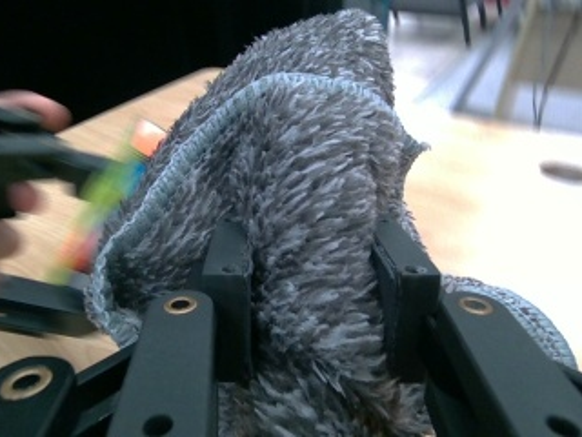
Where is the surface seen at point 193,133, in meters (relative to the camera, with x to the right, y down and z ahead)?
(-0.025, -0.021, 0.099)

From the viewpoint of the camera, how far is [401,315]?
0.253 ft

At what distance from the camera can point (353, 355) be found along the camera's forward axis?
0.079m

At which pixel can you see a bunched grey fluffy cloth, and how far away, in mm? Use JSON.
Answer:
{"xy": [306, 182], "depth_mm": 86}

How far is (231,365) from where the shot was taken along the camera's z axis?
77 mm

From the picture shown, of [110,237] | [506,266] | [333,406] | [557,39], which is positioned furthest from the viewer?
[557,39]

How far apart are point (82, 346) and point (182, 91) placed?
1.514 feet

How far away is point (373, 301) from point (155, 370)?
0.046 m

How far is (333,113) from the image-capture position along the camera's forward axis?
9.1 cm

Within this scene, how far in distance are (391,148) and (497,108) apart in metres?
1.640

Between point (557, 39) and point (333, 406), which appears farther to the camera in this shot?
point (557, 39)

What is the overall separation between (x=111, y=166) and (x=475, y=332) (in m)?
0.174

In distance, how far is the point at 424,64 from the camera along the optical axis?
240.0 centimetres

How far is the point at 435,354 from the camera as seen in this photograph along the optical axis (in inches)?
2.89

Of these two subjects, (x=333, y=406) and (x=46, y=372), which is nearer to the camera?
(x=46, y=372)

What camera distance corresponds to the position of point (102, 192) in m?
0.185

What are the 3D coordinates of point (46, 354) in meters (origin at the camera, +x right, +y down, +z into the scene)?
(-0.159, 0.088, 0.247)

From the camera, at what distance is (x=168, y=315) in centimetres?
6.7
